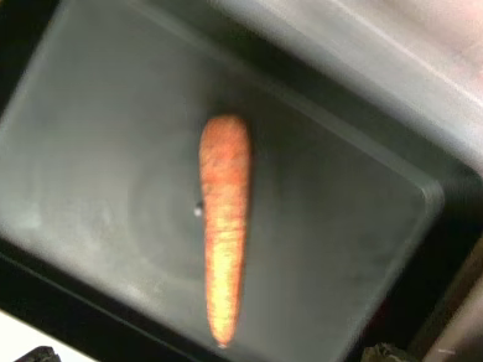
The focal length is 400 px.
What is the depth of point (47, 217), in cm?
23.5
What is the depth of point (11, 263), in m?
0.237
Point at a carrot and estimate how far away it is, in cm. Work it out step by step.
Pixel: (224, 150)
Edges: (224, 115), (224, 346)
Span in pixels = 346 - 115 = 231 px
True span ≈ 13.1 cm
Distance from the camera = focal length * true span / span in pixels = 400 * 13.1 / 231 = 22.7 cm
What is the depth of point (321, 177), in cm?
23.9
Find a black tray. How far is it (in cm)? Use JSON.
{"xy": [46, 216], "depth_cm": 23.5}
